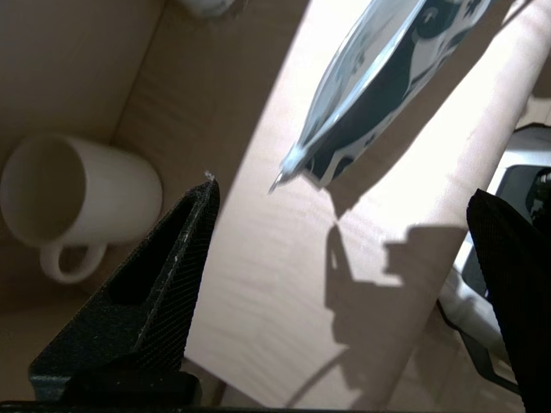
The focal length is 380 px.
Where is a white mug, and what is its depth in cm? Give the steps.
Location: (58, 216)
Endpoints: (34, 136), (114, 242)
Size in pixels = √((114 - 34)² + (242 - 136)²) = 133 px
True size ≈ 10.7 cm
Depth = focal length × true size / size in pixels = 380 × 10.7 / 133 = 30.6 cm
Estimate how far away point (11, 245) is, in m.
0.341
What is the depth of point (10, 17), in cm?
27.4
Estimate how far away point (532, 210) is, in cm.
80.0
